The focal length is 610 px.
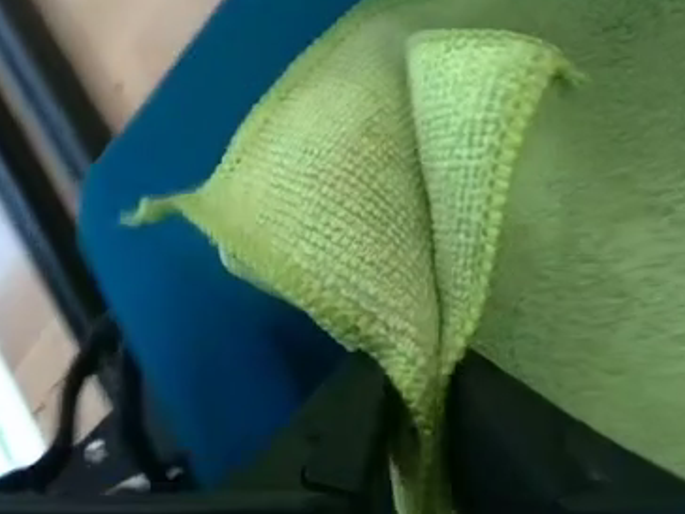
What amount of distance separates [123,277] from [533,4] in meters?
0.128

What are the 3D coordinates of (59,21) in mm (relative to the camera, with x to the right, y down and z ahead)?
(-125, -104, 274)

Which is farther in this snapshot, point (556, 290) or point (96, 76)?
point (96, 76)

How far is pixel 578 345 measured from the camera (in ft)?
0.383

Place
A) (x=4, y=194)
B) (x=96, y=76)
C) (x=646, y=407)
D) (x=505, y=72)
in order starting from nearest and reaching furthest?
(x=505, y=72), (x=646, y=407), (x=96, y=76), (x=4, y=194)

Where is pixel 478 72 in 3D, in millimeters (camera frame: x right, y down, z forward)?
(21, -29, 95)

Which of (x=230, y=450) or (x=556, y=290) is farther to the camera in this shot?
(x=230, y=450)

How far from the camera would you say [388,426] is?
0.282 ft

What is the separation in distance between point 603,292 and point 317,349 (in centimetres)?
6.7

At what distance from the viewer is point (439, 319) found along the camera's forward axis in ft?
0.310

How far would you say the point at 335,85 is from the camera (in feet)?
0.354

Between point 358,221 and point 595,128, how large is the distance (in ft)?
0.163

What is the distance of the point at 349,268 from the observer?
9.5cm

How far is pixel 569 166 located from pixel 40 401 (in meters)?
0.351

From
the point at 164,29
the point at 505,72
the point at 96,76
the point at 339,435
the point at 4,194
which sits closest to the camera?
the point at 339,435

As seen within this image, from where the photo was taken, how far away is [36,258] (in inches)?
12.28

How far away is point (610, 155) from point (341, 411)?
2.81 inches

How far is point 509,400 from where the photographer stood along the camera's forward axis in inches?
3.15

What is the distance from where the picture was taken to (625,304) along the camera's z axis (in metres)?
0.112

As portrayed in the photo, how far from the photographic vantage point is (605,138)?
11.1 centimetres

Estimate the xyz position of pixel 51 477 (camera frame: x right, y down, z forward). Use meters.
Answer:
(-0.087, 0.066, 0.183)

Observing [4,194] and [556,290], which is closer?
[556,290]

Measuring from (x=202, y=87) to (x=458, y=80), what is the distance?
7.3 centimetres
